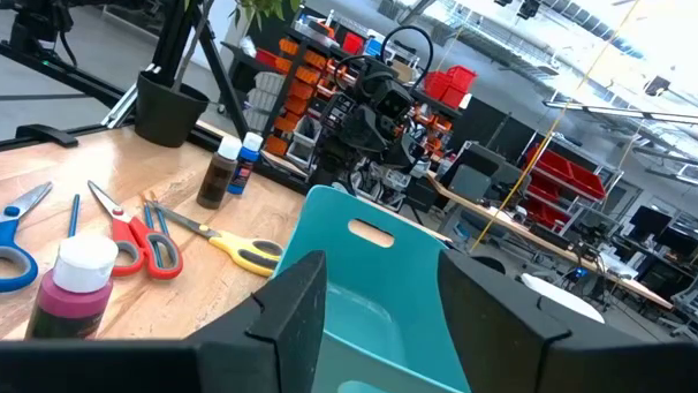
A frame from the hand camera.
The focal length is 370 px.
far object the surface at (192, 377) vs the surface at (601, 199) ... surface at (601, 199)
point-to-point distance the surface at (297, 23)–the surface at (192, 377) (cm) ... 291.1
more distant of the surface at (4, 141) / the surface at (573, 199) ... surface at (573, 199)
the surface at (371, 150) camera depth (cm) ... 53.9
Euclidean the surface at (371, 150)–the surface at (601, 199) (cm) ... 467.5
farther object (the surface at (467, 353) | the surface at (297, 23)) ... surface at (297, 23)
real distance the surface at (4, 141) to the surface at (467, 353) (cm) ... 57.1
